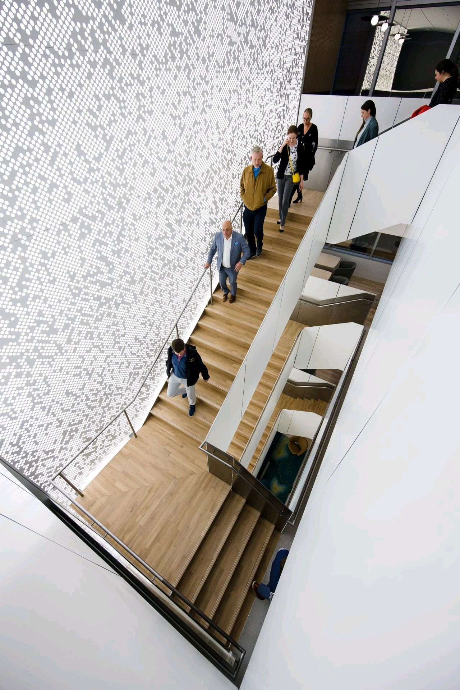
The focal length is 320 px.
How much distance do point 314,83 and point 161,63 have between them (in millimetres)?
5053

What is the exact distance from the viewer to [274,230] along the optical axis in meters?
5.93

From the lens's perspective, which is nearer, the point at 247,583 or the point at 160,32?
the point at 160,32

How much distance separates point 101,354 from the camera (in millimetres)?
3998

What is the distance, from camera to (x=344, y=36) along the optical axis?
7.02 metres

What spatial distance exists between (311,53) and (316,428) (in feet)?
30.3

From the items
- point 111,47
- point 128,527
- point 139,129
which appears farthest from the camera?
point 128,527

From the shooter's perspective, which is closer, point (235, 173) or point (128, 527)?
point (128, 527)

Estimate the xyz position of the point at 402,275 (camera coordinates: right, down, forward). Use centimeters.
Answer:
(160, -65, 298)

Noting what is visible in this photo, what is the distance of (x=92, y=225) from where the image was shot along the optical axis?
3.32 meters

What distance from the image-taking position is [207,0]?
3.81m

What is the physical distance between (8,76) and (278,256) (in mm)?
4178

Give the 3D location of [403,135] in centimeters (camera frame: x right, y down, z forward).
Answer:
(231, -278, 427)

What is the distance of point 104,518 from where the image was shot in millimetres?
4184

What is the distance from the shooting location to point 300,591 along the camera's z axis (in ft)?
6.45

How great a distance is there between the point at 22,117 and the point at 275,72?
4.97 m

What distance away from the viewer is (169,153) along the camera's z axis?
396cm

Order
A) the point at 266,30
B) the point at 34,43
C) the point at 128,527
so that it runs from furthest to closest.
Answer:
the point at 266,30 > the point at 128,527 > the point at 34,43

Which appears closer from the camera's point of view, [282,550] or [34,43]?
[34,43]

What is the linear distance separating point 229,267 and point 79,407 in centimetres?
281

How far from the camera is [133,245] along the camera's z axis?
3916 mm

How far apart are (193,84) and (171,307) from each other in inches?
114

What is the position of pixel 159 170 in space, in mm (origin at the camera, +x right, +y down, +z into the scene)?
(-859, -2126, 3900)
